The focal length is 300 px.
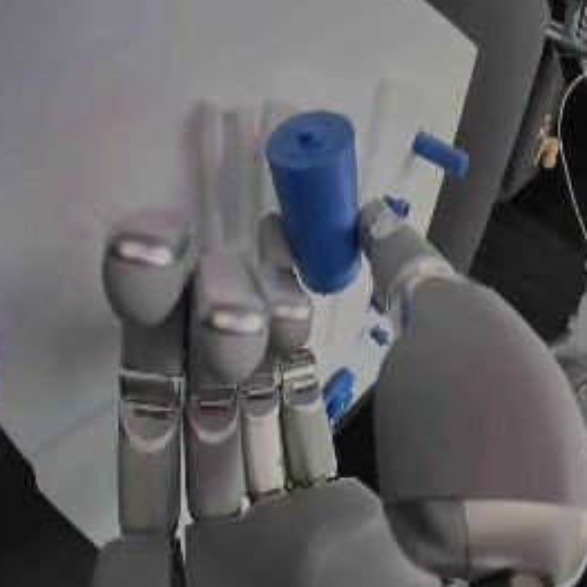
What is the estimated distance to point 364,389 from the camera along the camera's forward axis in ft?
1.42

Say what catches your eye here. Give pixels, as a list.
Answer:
- board (77,23)

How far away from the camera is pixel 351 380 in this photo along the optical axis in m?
0.32

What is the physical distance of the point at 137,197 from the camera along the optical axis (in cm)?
10.7

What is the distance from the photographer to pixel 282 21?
109mm

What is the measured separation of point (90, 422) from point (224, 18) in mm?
155

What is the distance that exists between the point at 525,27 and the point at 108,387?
568 millimetres

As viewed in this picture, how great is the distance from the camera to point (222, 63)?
104 millimetres

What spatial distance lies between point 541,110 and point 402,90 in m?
1.38

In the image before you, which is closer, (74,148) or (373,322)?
(74,148)

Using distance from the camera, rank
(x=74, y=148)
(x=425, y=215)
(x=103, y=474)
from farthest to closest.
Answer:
(x=425, y=215)
(x=103, y=474)
(x=74, y=148)

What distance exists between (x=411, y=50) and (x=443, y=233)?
0.846ft

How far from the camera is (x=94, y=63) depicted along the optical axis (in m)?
0.08

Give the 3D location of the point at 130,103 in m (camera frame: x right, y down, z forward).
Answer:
(-0.058, -0.052, 0.090)

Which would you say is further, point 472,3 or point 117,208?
point 472,3

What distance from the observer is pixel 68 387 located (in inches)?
4.46

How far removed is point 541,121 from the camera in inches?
40.46

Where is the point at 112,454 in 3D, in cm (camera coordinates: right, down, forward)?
(-10.3, 7.0, 14.5)
